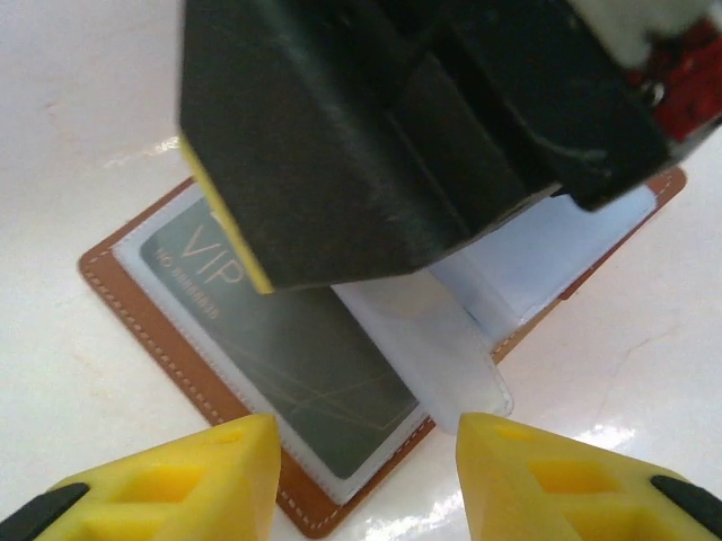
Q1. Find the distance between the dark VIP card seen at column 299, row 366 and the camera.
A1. By my estimate, the dark VIP card seen at column 299, row 366 is 13.0cm from the camera.

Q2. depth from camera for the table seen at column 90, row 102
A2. Relative to the camera, the table seen at column 90, row 102 sits at a depth of 13.9cm.

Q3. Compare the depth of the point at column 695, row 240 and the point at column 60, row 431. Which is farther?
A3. Of the point at column 695, row 240 and the point at column 60, row 431, the camera is farther from the point at column 695, row 240.

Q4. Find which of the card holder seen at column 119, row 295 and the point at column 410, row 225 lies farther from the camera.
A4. Looking at the card holder seen at column 119, row 295 and the point at column 410, row 225, the one further back is the card holder seen at column 119, row 295.

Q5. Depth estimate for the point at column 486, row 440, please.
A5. The z-distance from the camera to the point at column 486, row 440 is 7.5cm.

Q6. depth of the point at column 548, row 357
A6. Measured from the camera, the point at column 548, row 357 is 13.9cm away.

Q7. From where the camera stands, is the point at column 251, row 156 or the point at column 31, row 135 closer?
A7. Looking at the point at column 251, row 156 and the point at column 31, row 135, the camera sits closer to the point at column 251, row 156.

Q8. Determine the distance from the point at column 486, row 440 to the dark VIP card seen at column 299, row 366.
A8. From the point at column 486, row 440 to the dark VIP card seen at column 299, row 366 it is 6.7cm.

